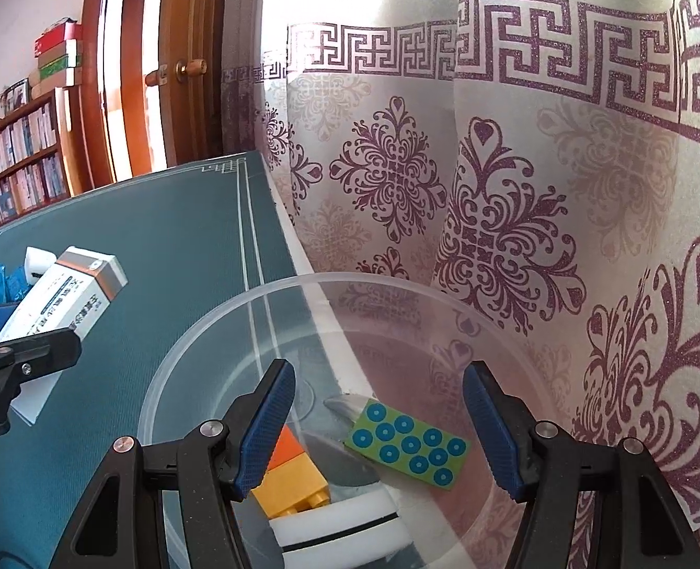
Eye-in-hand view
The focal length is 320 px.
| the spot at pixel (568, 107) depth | 4.0 in. |
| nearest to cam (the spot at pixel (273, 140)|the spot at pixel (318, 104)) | The spot at pixel (318, 104). |
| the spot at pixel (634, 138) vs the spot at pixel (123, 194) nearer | The spot at pixel (634, 138). |
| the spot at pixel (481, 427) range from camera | 3.6 in. |
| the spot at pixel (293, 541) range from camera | 3.6 in. |
